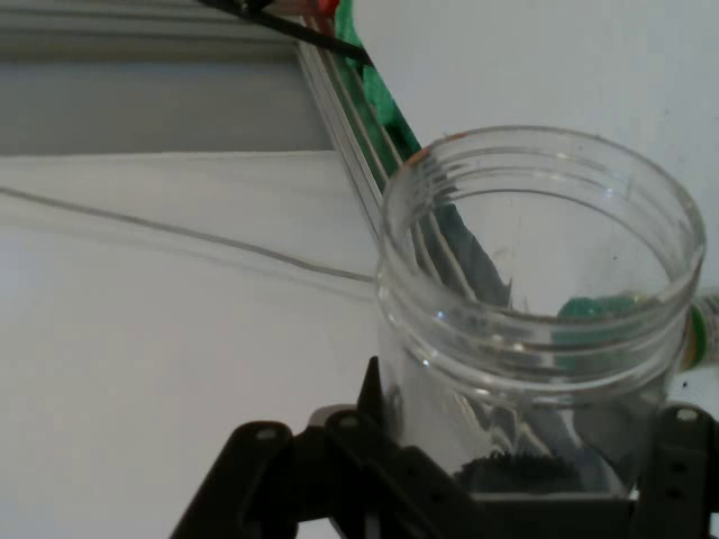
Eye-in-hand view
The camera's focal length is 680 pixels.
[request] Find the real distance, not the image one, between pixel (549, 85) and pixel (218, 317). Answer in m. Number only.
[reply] 0.418
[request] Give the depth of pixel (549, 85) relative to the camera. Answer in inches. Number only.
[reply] 17.9
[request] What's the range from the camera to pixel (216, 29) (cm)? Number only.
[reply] 105.1
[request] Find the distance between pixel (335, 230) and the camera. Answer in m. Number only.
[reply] 0.841
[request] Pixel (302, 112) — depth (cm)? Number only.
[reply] 100.5
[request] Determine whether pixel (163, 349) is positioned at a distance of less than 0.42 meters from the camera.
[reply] No
